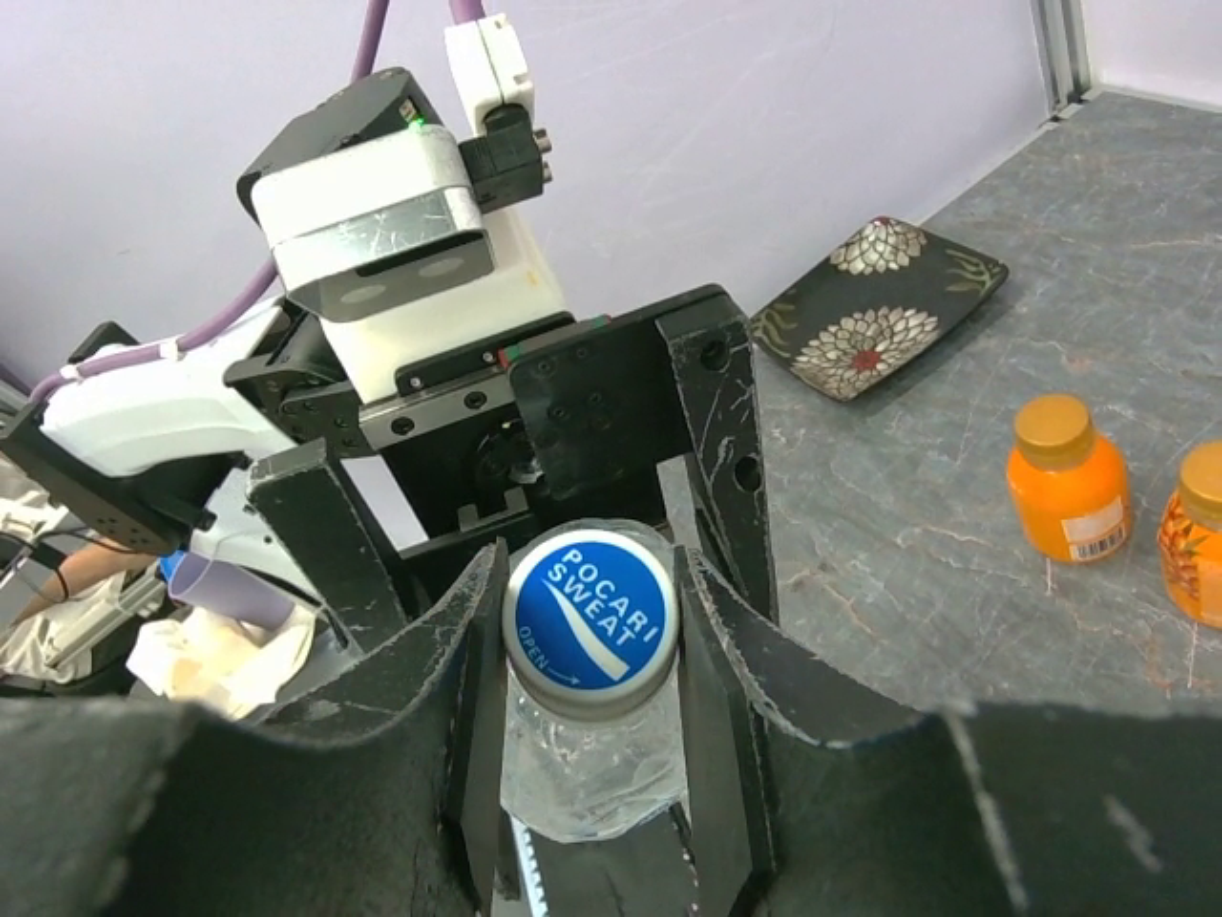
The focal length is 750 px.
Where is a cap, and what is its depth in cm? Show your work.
Location: (592, 616)
Edge pixels: (589, 530), (589, 719)
Span in pixels = 719 - 530 = 189 px
Actual span ~ 3.0 cm
Distance from the camera = focal length * actual span / span in pixels = 750 * 3.0 / 189 = 11.9 cm
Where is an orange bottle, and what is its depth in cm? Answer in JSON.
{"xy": [1066, 476], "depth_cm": 43.4}
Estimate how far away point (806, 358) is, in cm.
72.5
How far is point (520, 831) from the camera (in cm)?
58.7
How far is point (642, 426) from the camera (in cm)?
20.3
